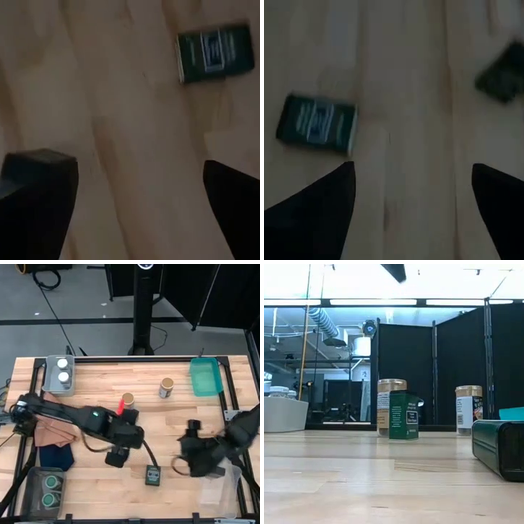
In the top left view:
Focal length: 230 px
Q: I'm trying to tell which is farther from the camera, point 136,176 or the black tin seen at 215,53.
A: point 136,176
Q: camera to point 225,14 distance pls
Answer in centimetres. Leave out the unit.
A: 30.5
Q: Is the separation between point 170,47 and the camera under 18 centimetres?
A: no
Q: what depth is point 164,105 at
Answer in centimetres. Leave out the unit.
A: 31.4
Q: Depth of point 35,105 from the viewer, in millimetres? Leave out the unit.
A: 343
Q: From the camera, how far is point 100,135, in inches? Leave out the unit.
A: 12.9
